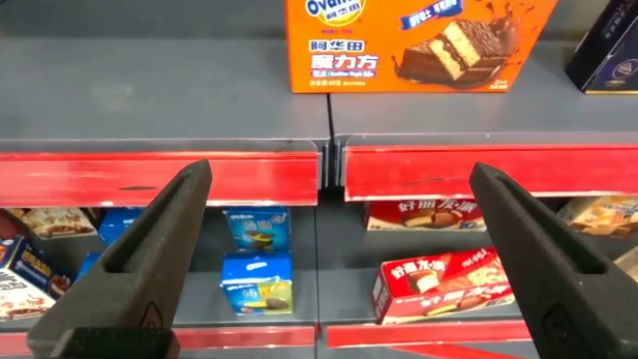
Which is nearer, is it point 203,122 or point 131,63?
point 203,122

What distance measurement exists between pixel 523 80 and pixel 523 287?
248 millimetres

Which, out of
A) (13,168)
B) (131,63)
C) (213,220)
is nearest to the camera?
(13,168)

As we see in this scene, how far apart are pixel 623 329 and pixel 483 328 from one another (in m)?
0.58

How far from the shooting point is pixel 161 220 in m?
0.09

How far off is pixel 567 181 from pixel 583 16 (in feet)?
0.76

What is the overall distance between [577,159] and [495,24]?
110mm

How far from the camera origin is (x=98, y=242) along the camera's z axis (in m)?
0.62

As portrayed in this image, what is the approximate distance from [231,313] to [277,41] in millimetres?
427

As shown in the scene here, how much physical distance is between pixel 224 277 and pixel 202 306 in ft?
0.45

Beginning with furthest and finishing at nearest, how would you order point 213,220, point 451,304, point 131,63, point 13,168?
point 213,220, point 451,304, point 131,63, point 13,168

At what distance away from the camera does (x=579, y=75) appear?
10.86 inches

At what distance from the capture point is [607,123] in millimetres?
248

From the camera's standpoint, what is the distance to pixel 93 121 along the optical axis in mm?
241

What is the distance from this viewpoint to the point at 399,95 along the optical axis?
26.6 cm

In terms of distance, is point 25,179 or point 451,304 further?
point 451,304

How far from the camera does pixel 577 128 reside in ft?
0.80

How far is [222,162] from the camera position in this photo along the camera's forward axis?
23.2cm

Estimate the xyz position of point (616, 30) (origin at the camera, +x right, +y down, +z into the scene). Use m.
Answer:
(0.211, -0.106, 0.244)

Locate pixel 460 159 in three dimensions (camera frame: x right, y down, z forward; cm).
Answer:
(9.8, -1.4, 23.8)

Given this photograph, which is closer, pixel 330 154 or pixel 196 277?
pixel 330 154

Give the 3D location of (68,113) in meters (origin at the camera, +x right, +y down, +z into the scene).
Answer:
(-0.180, -0.048, 0.246)

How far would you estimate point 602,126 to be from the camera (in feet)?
0.80
